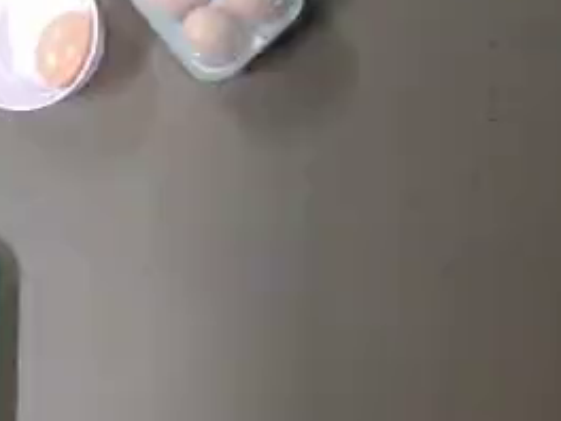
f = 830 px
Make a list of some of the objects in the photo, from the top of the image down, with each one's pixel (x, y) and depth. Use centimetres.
- egg: [215, 37], 56.8 cm
- egg: [64, 45], 60.0 cm

